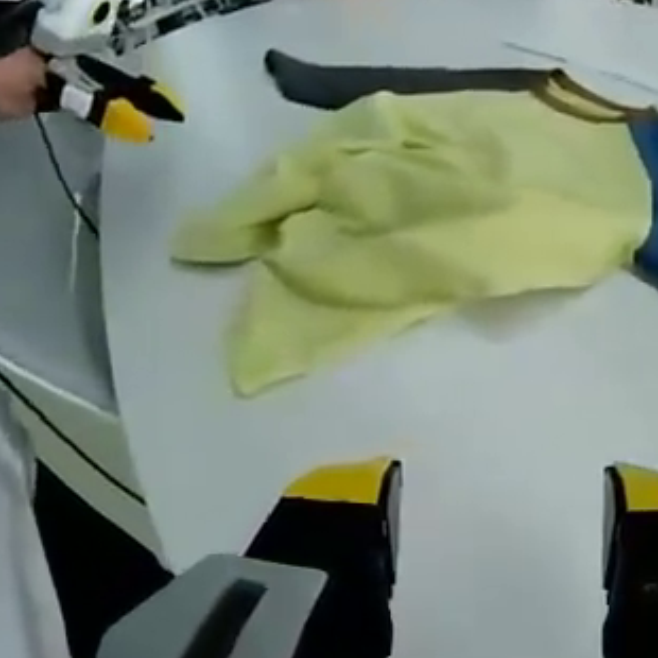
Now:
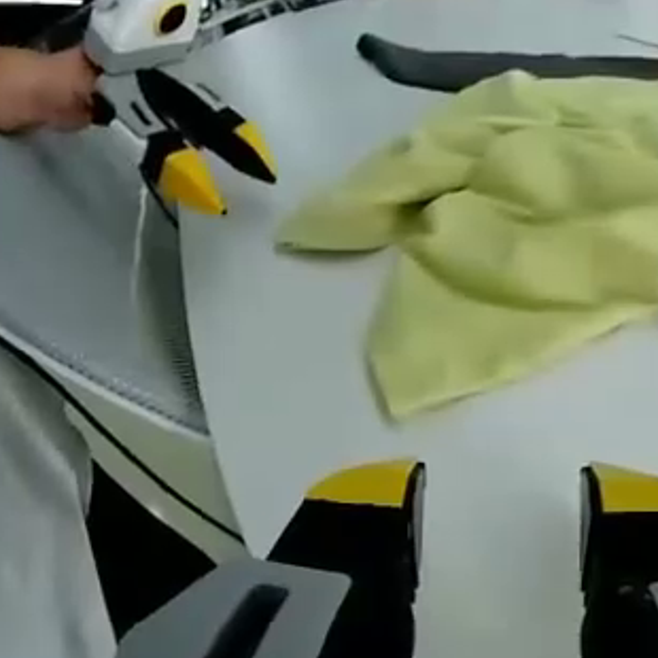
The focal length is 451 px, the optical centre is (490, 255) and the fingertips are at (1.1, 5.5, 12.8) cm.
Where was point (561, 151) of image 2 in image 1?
[388, 174]
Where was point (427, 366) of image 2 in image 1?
[266, 354]
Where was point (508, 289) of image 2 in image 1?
[332, 293]
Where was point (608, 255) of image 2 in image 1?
[413, 262]
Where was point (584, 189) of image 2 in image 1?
[402, 206]
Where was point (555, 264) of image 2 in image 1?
[368, 271]
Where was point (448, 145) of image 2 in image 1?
[305, 169]
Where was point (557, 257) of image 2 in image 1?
[371, 266]
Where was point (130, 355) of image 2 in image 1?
[66, 351]
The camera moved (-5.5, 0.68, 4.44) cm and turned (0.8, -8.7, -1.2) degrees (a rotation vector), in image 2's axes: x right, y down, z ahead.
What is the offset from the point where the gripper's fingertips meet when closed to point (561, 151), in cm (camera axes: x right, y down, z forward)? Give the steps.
In image 1: (388, 174)
Lens distortion: small
Corrected for the turn = (388, 174) rotated by (-0.8, 8.7, 1.2) degrees = (460, 181)
Disparity in x = 460 - 561 = -101 px
Pixels from centre = 460 - 490 = -30 px
Depth = (focal length * move right - pixels from centre * move ahead) / disparity = (451 * (-5.5) - (-30) * 4.44) / (-101) = (-2480.5 - (-133.2)) / (-101) = -2347.3 / (-101) = 23.2 cm
Right of the camera: about 3.8 cm
Down from the camera: about -5.6 cm
From the fingertips = (right, down, depth) - fingertips = (3.8, -5.6, 23.2) - (1.1, 5.5, 12.8) = (2.7, -11.1, 10.4) cm
Between the fingers? no
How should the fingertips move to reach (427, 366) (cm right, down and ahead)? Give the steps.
In image 1: (266, 354)
Lens distortion: too large to triangulate
Estimated depth: about 16.6 cm
Right of the camera = (x - centre x) * depth / focal length = (427 - 490) * 16.6 / 451 = -2.3 cm
Down from the camera = (y - centre y) * depth / focal length = (366 - 255) * 16.6 / 451 = 4.1 cm
From the fingertips = (right, down, depth) - fingertips = (-2.3, 4.1, 16.6) - (1.1, 5.5, 12.8) = (-3.4, -1.4, 3.8) cm
Between the fingers? no
